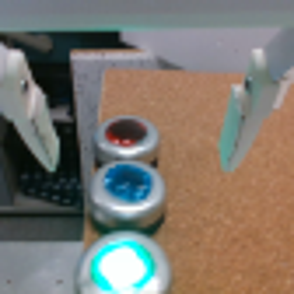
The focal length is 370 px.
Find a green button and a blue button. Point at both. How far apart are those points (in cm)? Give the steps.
Green button: pixel (124, 267), depth: about 26.1 cm
Blue button: pixel (127, 187), depth: about 31.4 cm
Offset in the image plane: about 5.1 cm
Depth offset = 31.4 - 26.1 = 5.3 cm
Straight-line distance = sqrt(offset in the image plane^2 + depth offset^2) = sqrt(5.1^2 + 5.3^2) = 7.4 cm
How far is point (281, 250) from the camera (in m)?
0.323
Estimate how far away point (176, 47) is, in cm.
112.3
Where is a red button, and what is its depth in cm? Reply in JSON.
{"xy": [124, 134], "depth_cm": 37.2}
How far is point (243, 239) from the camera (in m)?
0.330
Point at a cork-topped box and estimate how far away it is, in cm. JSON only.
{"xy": [201, 211], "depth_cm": 35.3}
